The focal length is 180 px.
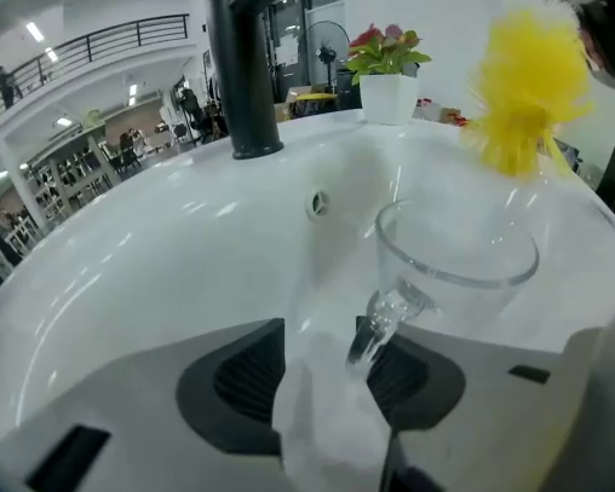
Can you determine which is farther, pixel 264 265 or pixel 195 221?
pixel 264 265

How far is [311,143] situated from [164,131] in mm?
5250

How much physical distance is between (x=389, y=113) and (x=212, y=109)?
437.8 cm

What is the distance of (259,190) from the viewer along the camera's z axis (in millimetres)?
112

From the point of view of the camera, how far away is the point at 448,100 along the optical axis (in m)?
1.211

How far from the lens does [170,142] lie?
3398mm

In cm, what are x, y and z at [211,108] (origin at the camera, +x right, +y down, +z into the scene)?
(-204.7, -280.7, 296.5)

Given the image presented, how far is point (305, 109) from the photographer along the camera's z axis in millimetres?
1675

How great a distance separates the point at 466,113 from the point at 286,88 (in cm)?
293.7

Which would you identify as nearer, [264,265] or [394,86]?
[264,265]

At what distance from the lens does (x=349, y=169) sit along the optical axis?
0.499ft

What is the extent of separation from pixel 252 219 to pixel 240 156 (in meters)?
0.062

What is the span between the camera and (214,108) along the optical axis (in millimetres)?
3007

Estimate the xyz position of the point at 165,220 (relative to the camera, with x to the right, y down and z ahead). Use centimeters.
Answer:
(-7.8, -1.3, 8.7)

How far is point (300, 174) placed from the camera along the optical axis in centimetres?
12.7

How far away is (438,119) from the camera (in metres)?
1.055

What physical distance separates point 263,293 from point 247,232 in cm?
4.2

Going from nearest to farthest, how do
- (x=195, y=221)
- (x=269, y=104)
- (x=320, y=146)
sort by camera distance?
(x=195, y=221), (x=269, y=104), (x=320, y=146)

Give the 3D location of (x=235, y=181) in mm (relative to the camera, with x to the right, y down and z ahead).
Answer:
(-48, -42, 112)

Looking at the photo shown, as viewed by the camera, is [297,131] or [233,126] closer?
[233,126]

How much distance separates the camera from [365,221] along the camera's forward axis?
173mm

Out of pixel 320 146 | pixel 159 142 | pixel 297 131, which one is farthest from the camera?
pixel 159 142

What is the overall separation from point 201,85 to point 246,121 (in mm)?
5142
